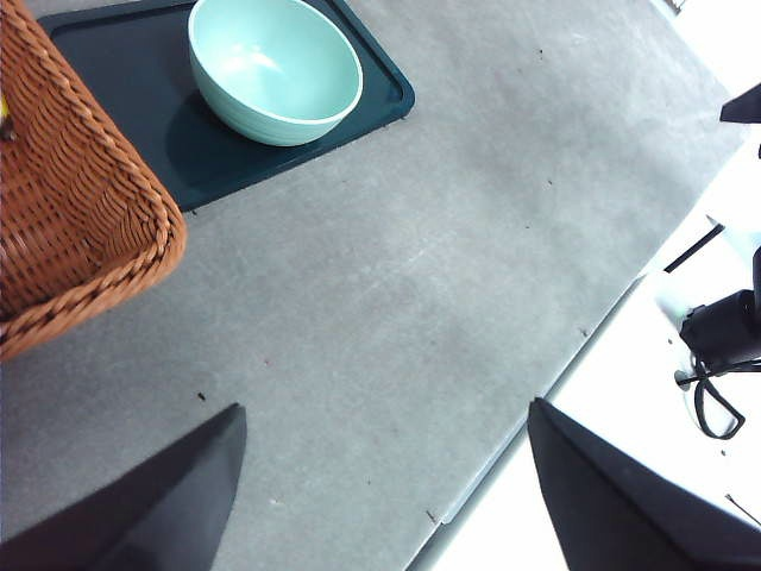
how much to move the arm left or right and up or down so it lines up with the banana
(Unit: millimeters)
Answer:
left 211 mm; up 52 mm
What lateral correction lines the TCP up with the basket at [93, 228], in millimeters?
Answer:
left 168 mm
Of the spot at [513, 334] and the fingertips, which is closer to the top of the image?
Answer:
the spot at [513, 334]
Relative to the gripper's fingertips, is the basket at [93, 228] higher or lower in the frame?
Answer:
higher
